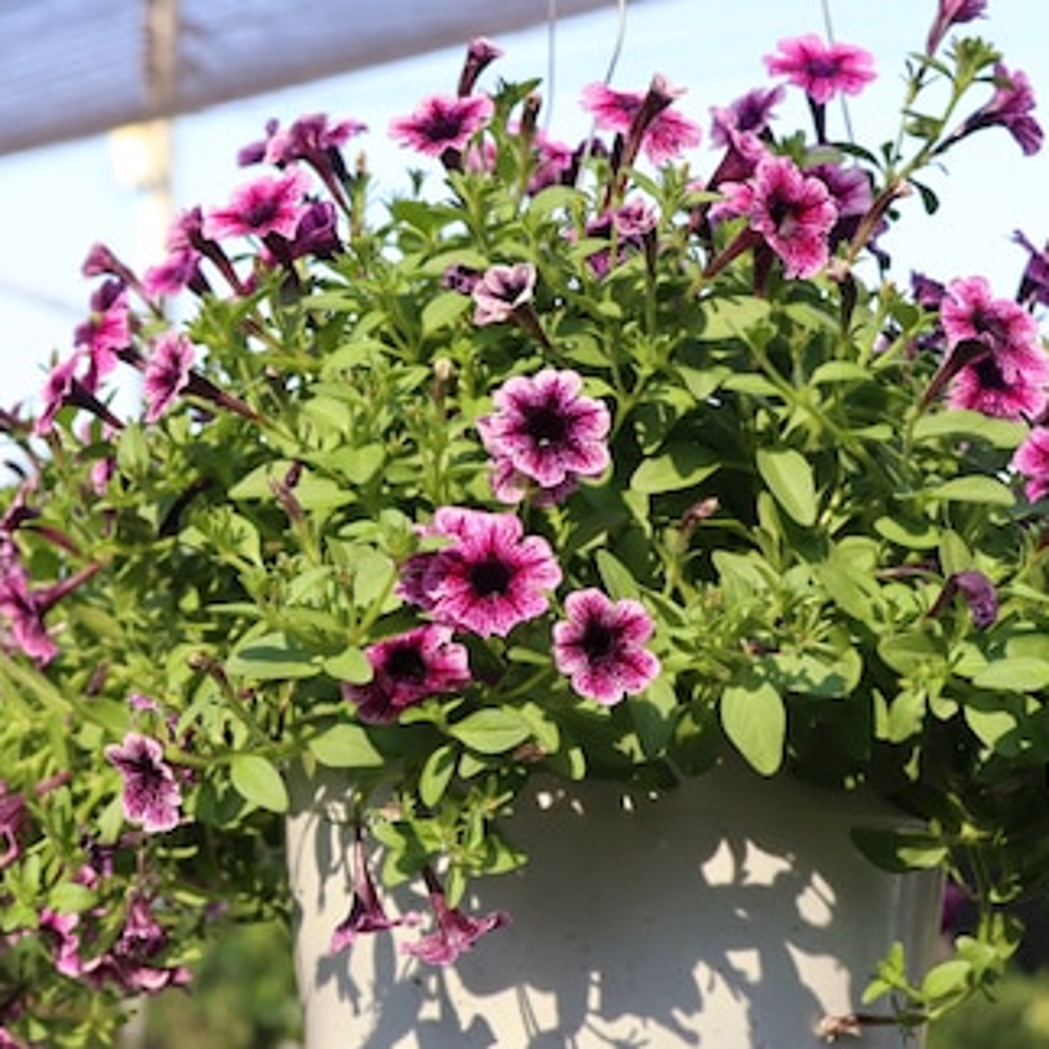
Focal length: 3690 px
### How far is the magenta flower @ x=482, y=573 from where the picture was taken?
3.9 ft

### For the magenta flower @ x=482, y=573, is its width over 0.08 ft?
yes

